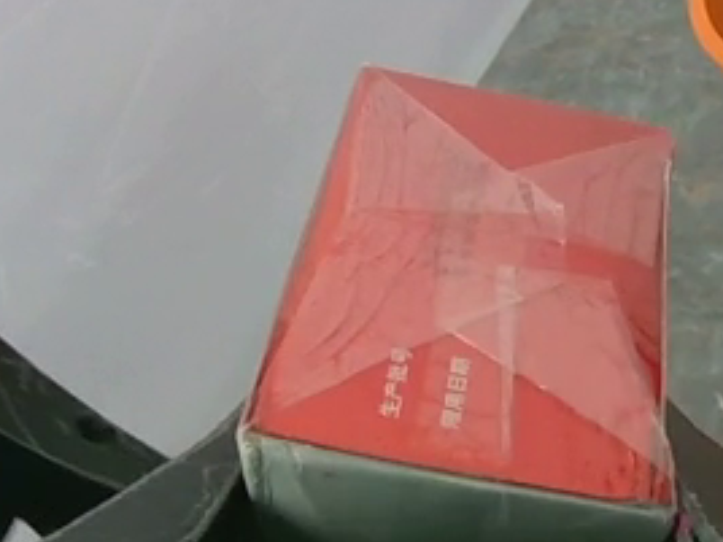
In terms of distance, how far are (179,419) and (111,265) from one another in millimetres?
151

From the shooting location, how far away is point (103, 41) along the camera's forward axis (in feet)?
2.54

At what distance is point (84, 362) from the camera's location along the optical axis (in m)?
0.84

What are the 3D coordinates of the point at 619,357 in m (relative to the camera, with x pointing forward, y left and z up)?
(0.101, -0.025, -0.008)

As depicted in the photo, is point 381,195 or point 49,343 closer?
point 381,195

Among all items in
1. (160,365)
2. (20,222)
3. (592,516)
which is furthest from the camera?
(160,365)

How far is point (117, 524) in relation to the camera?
9.0 centimetres

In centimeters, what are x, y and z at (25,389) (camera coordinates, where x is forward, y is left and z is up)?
(23.5, 7.1, -2.5)

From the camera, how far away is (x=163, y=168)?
825 millimetres

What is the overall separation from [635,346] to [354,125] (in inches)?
1.62

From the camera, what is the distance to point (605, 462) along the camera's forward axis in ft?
0.30

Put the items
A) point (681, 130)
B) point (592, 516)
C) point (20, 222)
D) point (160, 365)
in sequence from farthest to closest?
point (160, 365) > point (20, 222) > point (681, 130) > point (592, 516)

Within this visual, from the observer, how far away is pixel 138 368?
2.849 ft

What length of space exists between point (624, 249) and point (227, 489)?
0.05m

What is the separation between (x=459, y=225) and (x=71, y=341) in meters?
0.76

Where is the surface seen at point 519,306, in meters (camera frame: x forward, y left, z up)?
(0.104, -0.016, -0.003)

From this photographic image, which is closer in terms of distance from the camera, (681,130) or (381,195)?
(381,195)

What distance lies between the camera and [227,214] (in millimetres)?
864

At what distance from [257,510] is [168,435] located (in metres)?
0.83

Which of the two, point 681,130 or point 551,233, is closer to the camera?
point 551,233

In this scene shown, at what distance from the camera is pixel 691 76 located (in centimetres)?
67.6

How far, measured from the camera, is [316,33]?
0.85 m

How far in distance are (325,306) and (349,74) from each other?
2.585ft
